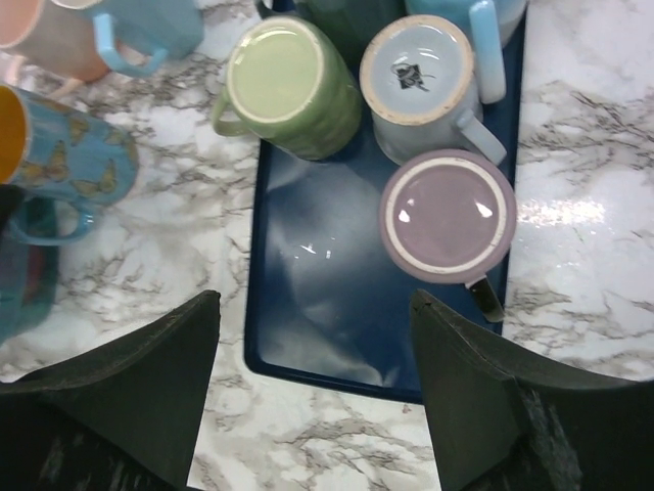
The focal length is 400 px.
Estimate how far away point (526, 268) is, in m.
0.306
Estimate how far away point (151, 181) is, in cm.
40.6
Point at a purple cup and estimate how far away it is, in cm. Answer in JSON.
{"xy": [448, 210], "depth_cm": 24.2}
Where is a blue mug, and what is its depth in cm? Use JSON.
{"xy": [165, 30], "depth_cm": 34.3}
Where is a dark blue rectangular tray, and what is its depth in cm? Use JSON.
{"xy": [328, 326], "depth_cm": 34.9}
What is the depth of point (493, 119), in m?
0.313
